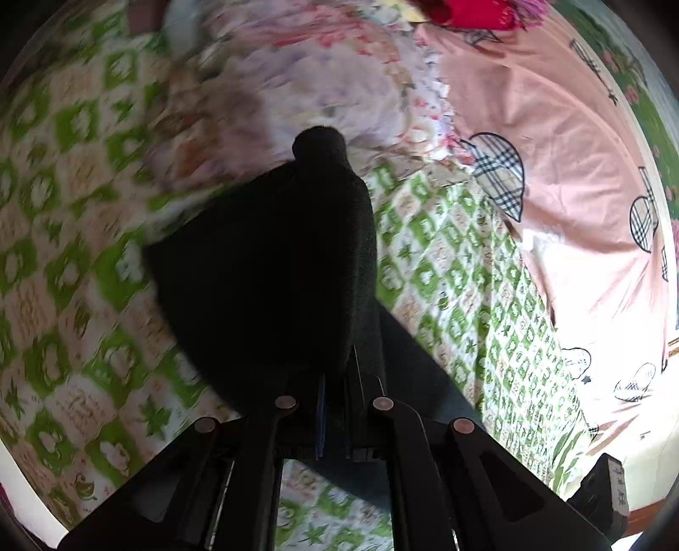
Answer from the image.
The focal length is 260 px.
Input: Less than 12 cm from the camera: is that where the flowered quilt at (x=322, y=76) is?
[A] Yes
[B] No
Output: [B] No
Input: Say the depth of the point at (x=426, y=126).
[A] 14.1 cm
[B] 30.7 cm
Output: [B] 30.7 cm
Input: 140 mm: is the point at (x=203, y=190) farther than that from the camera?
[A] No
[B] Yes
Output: [B] Yes
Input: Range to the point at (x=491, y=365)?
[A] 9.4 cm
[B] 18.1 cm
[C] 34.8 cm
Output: [C] 34.8 cm
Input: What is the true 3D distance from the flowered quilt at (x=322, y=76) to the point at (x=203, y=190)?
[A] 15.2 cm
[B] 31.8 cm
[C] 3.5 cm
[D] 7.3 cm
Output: [A] 15.2 cm
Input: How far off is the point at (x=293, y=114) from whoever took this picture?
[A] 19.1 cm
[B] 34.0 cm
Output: [A] 19.1 cm
